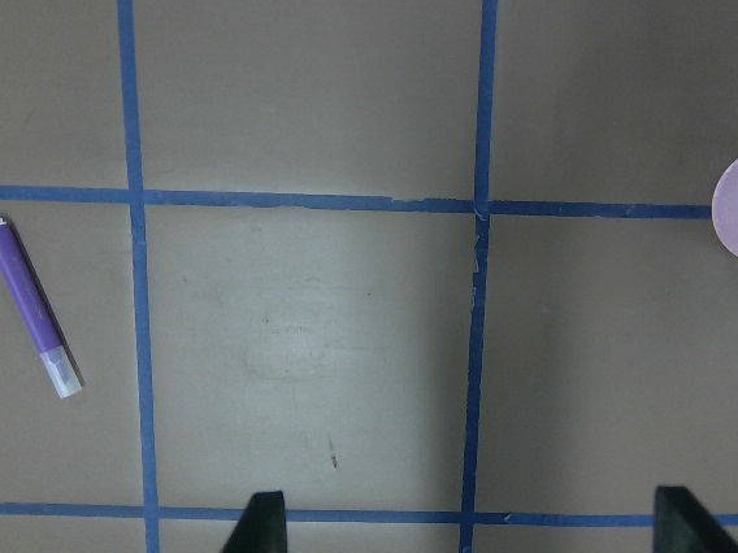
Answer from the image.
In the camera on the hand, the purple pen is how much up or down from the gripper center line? I'd say 1.3 in up.
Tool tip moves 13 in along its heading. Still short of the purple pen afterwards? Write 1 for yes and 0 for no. 0
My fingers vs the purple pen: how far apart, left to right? Close to 11.5 in left.
